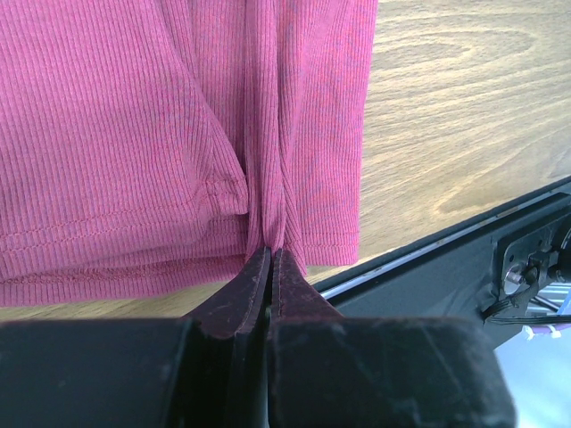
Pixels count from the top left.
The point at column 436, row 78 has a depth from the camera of 0.197 m.
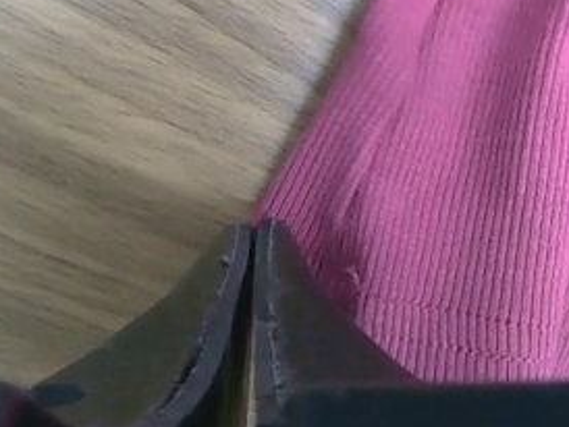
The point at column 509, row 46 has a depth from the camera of 0.147 m.
